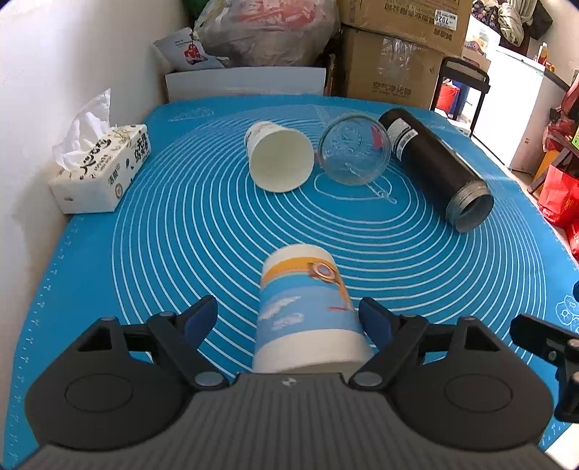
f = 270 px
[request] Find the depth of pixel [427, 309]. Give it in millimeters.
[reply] 195 mm
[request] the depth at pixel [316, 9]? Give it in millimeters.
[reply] 477 mm
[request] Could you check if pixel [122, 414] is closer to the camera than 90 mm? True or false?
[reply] true
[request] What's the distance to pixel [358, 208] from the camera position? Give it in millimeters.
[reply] 276 mm
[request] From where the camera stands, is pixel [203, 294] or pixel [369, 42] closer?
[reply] pixel [203, 294]
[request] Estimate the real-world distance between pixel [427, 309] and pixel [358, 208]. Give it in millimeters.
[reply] 127 mm
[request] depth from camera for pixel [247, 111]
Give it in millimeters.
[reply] 451 mm
